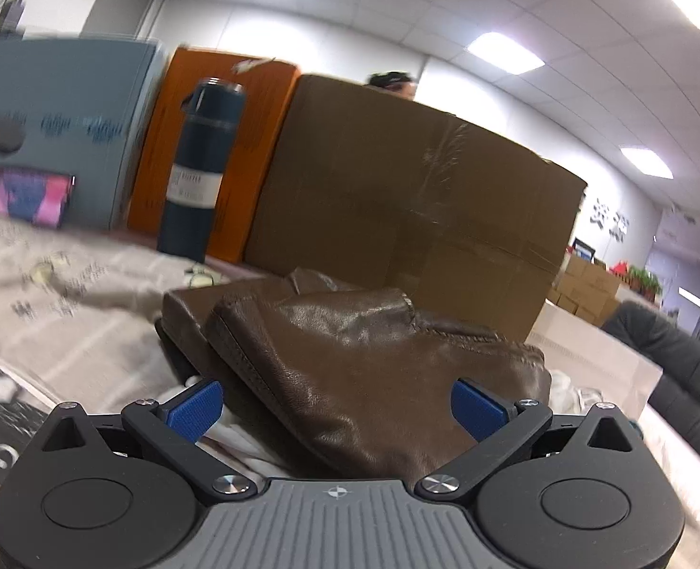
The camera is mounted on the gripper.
Q: Which is the more faraway one, point (x=138, y=452) or point (x=475, y=8)?
A: point (x=475, y=8)
Q: Which sits closer to the camera, point (x=601, y=360) or point (x=459, y=69), in this frame?
A: point (x=601, y=360)
Q: camera-to-point (x=248, y=13) minus camera-to-point (x=276, y=160)? Report lengths in meters.
A: 2.578 m
Q: Let me know whether point (x=506, y=291) is farther from the camera than 0.3 m.
A: yes
Q: Measure how far point (x=276, y=160) and point (x=506, y=291) are from each other. Report lengths in meters.
A: 0.347 m
